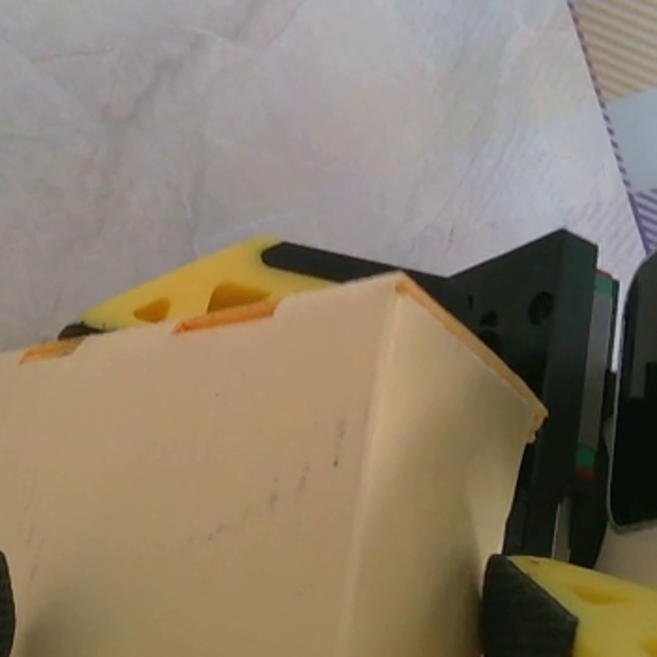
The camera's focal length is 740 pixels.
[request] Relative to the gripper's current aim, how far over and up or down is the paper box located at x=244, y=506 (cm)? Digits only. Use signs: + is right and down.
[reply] [+0.0, -1.4]
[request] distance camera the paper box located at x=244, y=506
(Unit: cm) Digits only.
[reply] 8.8
